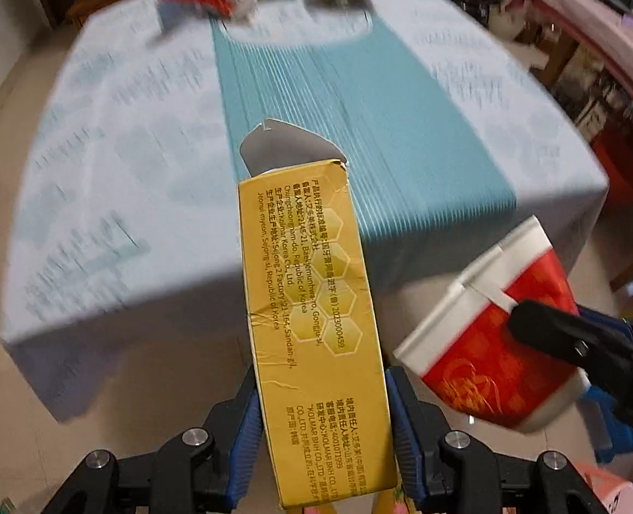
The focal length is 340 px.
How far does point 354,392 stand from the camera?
8.8 cm

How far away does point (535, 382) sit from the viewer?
105 millimetres

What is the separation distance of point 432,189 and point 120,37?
0.506 m

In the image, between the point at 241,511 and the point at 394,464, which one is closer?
the point at 394,464

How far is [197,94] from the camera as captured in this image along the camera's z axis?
295 mm

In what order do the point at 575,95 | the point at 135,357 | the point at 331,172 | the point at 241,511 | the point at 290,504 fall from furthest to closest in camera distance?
1. the point at 575,95
2. the point at 135,357
3. the point at 241,511
4. the point at 331,172
5. the point at 290,504

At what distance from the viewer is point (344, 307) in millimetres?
95

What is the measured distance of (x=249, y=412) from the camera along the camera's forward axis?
0.082 m

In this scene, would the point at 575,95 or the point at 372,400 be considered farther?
the point at 575,95

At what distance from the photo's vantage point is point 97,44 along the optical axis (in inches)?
14.62

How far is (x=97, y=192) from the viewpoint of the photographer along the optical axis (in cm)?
24.5

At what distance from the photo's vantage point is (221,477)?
60mm

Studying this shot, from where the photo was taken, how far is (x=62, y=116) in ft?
0.968

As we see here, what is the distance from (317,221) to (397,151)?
0.633ft

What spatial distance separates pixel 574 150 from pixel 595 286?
102.1cm

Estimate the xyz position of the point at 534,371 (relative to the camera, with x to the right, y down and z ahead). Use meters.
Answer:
(0.086, 0.043, 0.106)

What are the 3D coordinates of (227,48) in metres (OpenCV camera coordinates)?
(-0.104, -0.249, 0.333)

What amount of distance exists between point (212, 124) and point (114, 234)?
0.419ft

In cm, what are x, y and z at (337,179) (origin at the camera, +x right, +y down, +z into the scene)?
(0.7, -2.6, 10.8)

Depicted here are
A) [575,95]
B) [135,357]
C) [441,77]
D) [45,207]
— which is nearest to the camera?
[45,207]

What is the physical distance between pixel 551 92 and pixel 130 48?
5.058ft

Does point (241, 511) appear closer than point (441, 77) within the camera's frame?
No

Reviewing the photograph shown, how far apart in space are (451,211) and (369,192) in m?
0.067
